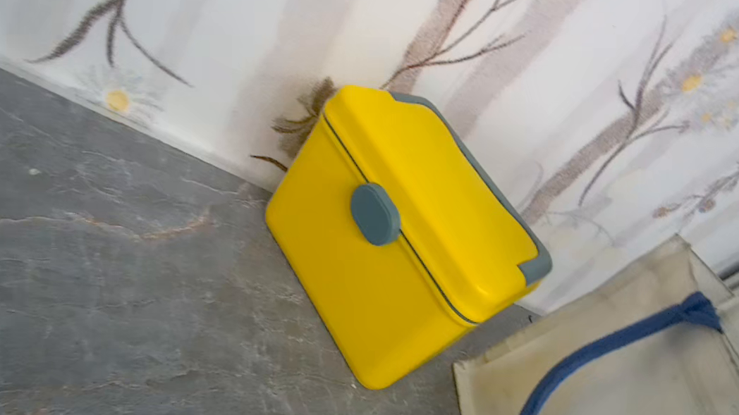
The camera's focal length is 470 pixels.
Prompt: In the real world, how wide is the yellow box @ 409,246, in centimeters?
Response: Roughly 18.9 cm.

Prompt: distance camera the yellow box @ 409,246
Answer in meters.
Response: 0.350 m or so.

